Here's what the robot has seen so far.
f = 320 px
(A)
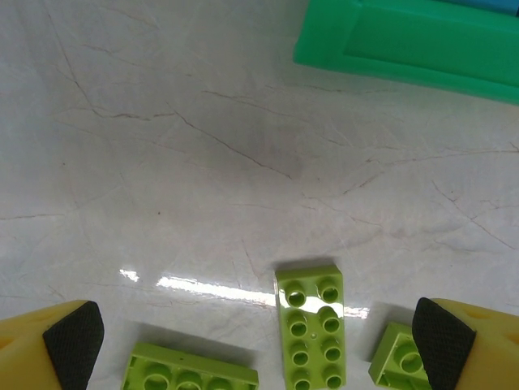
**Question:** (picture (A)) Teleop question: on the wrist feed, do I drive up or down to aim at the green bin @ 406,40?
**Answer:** Up.

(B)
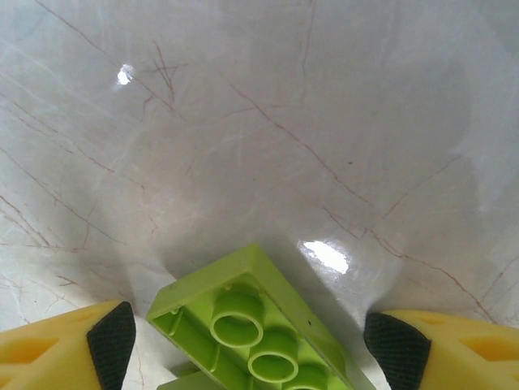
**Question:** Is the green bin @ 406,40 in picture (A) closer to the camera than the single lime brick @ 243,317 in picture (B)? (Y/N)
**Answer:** N.

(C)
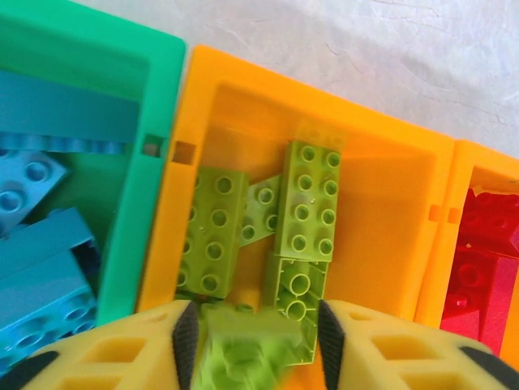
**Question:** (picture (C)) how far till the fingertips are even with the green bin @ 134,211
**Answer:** 1.9 cm.

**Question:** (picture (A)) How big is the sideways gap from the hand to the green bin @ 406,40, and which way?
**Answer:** 5.0 cm right.

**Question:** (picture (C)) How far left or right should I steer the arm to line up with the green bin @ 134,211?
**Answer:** 3.8 cm left.

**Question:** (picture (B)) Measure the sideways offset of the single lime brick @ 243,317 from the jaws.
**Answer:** 0.4 cm left.

